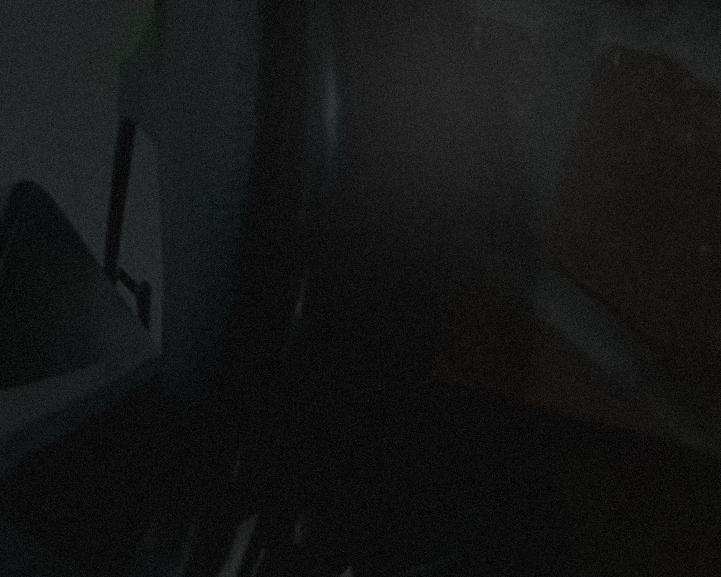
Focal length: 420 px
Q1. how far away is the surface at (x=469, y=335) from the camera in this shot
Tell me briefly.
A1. The surface at (x=469, y=335) sits 0.137 meters from the camera.

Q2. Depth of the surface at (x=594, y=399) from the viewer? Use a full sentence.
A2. Looking through the camera, the surface at (x=594, y=399) is about 0.098 meters away.

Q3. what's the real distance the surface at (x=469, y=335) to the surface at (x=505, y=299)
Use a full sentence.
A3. A string stretched from the surface at (x=469, y=335) to the surface at (x=505, y=299) would measure 0.025 meters.

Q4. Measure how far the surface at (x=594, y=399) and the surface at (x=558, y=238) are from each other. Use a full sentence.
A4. Measured in 3D, the distance from the surface at (x=594, y=399) to the surface at (x=558, y=238) is 0.039 meters.

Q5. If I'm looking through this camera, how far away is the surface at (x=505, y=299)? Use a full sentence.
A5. The distance from the camera to the surface at (x=505, y=299) is 0.114 meters.

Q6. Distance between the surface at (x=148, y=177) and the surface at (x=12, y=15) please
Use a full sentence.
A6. The Euclidean distance from the surface at (x=148, y=177) to the surface at (x=12, y=15) measures 0.379 meters.

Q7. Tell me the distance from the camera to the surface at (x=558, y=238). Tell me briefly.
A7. The surface at (x=558, y=238) is at a depth of 0.089 meters.

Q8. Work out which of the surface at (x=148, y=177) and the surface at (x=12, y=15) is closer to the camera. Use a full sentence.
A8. Comparing the surface at (x=148, y=177) and the surface at (x=12, y=15), the smaller distance from the camera belongs to the surface at (x=12, y=15).

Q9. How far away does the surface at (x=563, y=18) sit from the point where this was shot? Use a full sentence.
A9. From the lens, the surface at (x=563, y=18) is about 0.063 meters away.

